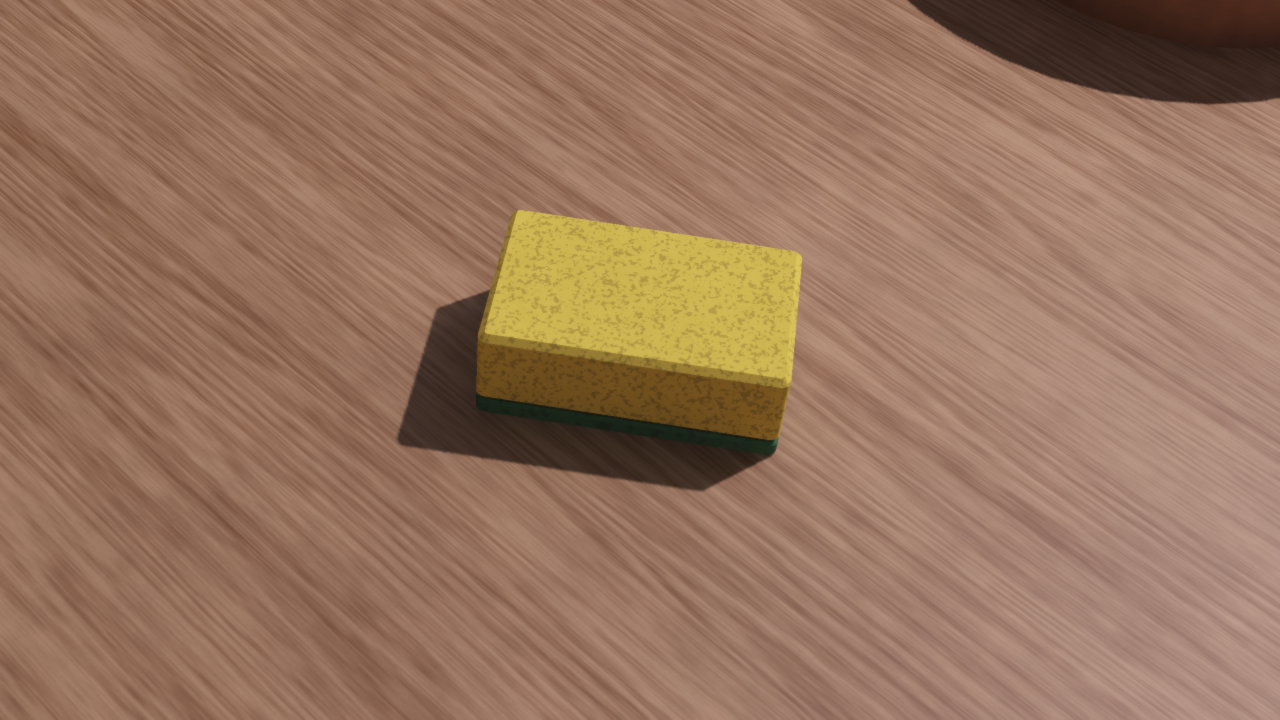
What distance separates the sponge at (x=640, y=332) from the camera, in m? Answer in JSON. Answer: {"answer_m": 0.526}
Which is at less depth: the surface at (x=62, y=157) or the surface at (x=8, y=713)? Answer in JSON. Answer: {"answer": "surface at (x=8, y=713)"}
quick check: the surface at (x=1264, y=175) or the surface at (x=784, y=383) closer to cam? Answer in JSON. Answer: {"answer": "surface at (x=784, y=383)"}
